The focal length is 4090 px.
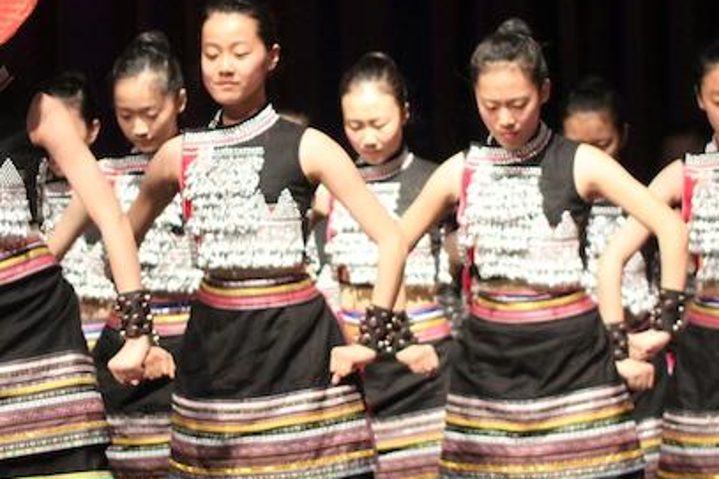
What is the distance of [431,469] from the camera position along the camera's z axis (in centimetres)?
1205

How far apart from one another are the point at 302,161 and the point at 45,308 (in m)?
0.89

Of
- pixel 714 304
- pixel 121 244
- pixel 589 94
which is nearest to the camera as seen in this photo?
pixel 121 244

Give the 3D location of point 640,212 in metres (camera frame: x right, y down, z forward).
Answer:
(0.71, -0.07, 10.30)

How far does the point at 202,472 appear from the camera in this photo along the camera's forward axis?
10204mm

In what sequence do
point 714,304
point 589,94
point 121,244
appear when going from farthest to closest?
1. point 589,94
2. point 714,304
3. point 121,244

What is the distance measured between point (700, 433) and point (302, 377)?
5.21 ft

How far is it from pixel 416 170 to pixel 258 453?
2.67 m

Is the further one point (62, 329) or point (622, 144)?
point (622, 144)

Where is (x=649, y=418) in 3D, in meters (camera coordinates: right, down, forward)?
(0.90, 0.56, 12.80)

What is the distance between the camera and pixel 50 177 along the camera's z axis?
13.2 meters

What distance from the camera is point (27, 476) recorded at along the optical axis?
9.54 metres

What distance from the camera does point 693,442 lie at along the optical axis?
11275 millimetres

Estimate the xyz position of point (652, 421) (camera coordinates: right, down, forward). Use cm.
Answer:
(90, 56, 1264)

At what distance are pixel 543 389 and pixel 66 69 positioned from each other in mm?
4629

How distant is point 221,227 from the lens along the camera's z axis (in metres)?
10.2

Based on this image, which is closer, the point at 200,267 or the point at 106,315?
the point at 200,267

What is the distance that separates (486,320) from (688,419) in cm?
99

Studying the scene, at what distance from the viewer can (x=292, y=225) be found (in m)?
10.2

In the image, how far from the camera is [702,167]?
11471mm

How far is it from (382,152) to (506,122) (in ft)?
6.57

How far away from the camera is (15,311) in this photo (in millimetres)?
9622

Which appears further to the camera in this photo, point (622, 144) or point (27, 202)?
point (622, 144)
